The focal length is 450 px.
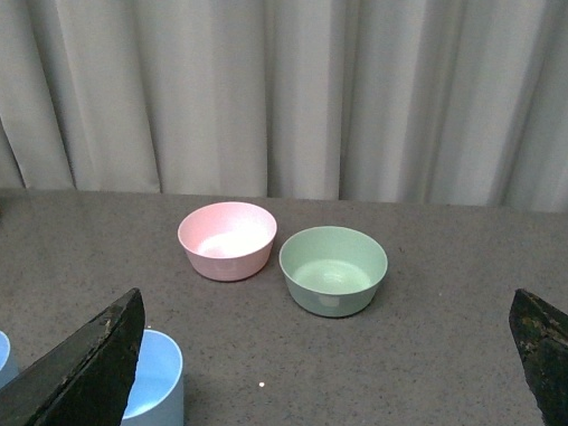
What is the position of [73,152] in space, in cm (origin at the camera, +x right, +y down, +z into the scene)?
(-33.0, -9.5, 69.1)

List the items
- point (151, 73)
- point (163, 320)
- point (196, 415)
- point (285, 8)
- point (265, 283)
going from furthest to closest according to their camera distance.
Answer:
point (151, 73) → point (285, 8) → point (265, 283) → point (163, 320) → point (196, 415)

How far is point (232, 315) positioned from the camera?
48.1 centimetres

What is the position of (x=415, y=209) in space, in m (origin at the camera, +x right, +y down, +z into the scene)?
(0.199, -0.005, 0.675)

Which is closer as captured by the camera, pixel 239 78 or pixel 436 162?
pixel 239 78

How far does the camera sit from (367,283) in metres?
0.511

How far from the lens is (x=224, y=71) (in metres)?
0.592

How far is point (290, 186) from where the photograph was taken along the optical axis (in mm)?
715

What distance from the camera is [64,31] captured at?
1.818 ft

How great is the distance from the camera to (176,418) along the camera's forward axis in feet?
1.104

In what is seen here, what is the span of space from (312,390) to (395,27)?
1.511 feet

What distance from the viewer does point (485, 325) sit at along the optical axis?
0.470m

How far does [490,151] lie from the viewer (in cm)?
64.9

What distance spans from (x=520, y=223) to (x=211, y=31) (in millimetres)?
506

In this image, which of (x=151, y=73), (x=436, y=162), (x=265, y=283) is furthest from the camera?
(x=436, y=162)

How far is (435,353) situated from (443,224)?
250 millimetres

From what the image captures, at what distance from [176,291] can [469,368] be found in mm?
318

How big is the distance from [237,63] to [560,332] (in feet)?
1.849

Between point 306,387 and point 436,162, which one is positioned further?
point 436,162

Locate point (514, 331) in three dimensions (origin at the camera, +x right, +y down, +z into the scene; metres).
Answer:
(0.051, 0.026, 0.099)

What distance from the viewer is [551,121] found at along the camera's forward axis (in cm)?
64.2

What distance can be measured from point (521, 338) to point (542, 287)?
0.498 metres

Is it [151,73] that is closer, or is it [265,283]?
[265,283]
